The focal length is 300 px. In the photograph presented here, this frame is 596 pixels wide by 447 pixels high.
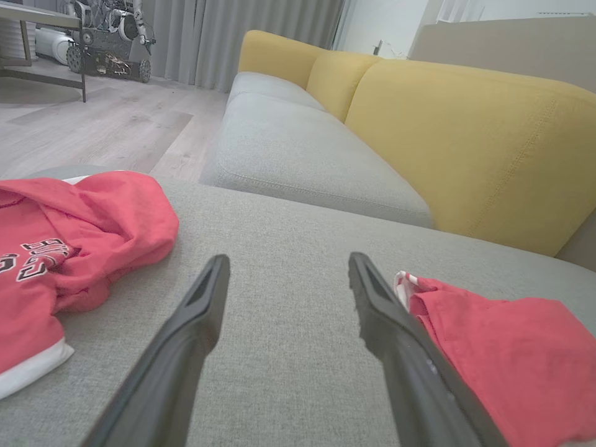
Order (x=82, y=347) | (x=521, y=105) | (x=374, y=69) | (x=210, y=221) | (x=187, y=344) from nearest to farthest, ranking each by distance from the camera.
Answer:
(x=187, y=344) → (x=82, y=347) → (x=210, y=221) → (x=521, y=105) → (x=374, y=69)

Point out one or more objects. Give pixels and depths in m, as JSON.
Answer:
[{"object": "yellow backrest", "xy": [479, 136], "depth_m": 0.728}]

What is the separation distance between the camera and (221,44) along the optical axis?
325.3 cm

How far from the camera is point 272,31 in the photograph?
3262mm

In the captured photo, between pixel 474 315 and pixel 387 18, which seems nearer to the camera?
pixel 474 315

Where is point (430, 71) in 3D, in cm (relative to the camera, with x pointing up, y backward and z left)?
(50.4, -102.8, -43.7)

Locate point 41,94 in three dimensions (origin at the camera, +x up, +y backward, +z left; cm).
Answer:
(79.1, -177.1, 156.6)

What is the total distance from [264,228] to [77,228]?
193 mm

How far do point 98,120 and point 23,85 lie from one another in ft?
2.461

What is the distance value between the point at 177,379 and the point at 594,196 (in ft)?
3.108

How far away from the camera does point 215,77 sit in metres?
3.399

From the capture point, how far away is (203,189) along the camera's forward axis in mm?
450

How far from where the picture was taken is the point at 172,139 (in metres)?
1.676

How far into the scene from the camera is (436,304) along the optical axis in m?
0.249

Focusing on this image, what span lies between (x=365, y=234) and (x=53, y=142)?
1477 millimetres

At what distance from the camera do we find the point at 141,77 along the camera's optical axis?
2.809 m

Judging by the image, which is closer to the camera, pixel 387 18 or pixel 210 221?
pixel 210 221

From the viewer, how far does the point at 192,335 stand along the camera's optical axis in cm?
7.2
